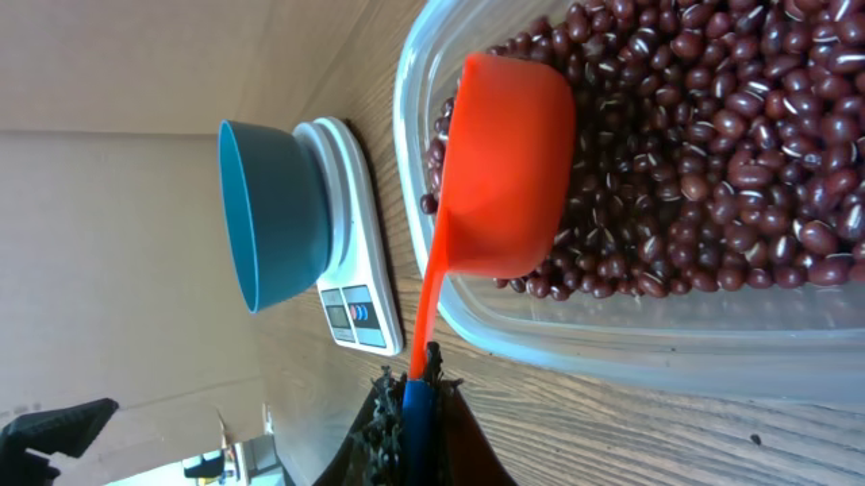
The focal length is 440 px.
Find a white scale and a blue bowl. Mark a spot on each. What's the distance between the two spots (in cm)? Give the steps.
White scale: at (356, 292), depth ≈ 38.4 cm
Blue bowl: at (275, 196), depth ≈ 31.7 cm
Difference across the image ≈ 9.1 cm
Depth difference = 38.4 − 31.7 = 6.7 cm
Distance = √(difference across the image² + depth difference²) = √(9.1² + 6.7²) = 11.3 cm
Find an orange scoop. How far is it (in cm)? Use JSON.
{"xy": [515, 157], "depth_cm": 10.6}
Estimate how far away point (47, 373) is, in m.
0.90
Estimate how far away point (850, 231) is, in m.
0.09
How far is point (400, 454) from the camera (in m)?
0.06
